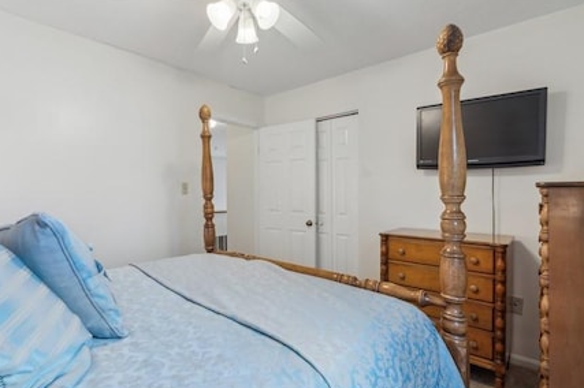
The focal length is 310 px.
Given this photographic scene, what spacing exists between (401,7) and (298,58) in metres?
1.00

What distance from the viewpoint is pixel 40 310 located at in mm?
706

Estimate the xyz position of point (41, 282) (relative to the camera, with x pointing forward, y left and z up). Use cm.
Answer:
(79, 70, -25)

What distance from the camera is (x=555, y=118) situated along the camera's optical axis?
7.73 feet

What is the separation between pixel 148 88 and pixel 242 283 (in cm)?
222

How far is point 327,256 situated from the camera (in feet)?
11.7

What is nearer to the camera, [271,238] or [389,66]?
[389,66]

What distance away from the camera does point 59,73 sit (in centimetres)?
218

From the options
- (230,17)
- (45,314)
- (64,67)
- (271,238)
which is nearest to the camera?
(45,314)

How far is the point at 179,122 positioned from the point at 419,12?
2.20 meters

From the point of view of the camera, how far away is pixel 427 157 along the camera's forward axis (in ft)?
9.01

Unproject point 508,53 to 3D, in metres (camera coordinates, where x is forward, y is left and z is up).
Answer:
(2.52, -1.58, 1.05)

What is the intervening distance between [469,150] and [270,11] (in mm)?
1840

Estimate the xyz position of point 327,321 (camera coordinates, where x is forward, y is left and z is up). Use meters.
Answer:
(1.02, -0.10, -0.42)

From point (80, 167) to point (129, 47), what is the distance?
1101 mm

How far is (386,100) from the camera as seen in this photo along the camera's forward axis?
3.09 m

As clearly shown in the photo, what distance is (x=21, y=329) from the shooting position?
24.8 inches

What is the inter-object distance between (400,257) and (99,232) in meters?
2.43

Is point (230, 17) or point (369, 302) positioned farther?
point (230, 17)

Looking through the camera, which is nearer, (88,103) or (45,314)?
(45,314)

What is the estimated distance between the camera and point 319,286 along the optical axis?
140 centimetres

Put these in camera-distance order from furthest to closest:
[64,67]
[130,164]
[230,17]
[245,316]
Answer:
[130,164] → [64,67] → [230,17] → [245,316]

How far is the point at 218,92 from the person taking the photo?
340 centimetres
